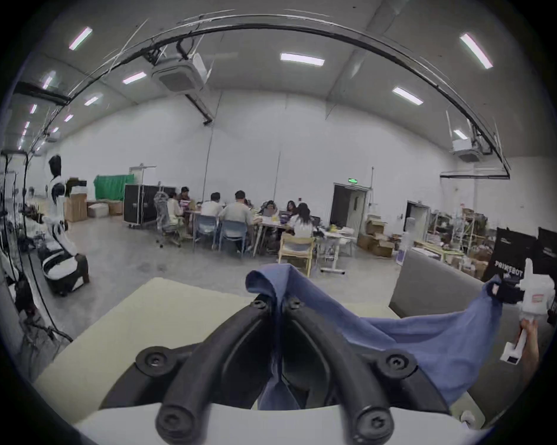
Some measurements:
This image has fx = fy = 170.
### How far away from the viewer does the point at (x=385, y=158) sit?
About 18.6 ft

### How far away from the viewer does the point at (x=263, y=255) sit?
About 11.9 ft

### How far away from the viewer does the point at (x=384, y=275) sit?
About 10.2 ft

### How far away from the viewer does the point at (x=326, y=277) sit?
About 9.3 ft

### How far away from the viewer does the point at (x=236, y=189) sit?
About 18.6 ft

### How far away from the viewer does the point at (x=400, y=291) sit?
About 3.5 ft

### What's the z-distance of the point at (x=357, y=261) from the camera?
About 13.2 ft

